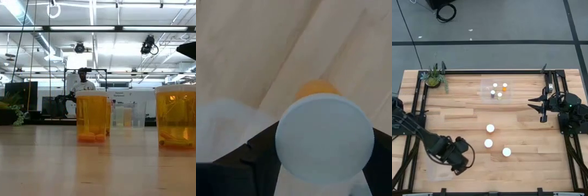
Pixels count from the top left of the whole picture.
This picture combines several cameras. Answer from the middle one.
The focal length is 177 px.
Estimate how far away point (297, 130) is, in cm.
7.8
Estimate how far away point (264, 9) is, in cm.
20.0
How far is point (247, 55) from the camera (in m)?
0.209
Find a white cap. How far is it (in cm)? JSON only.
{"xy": [324, 136], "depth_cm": 7.8}
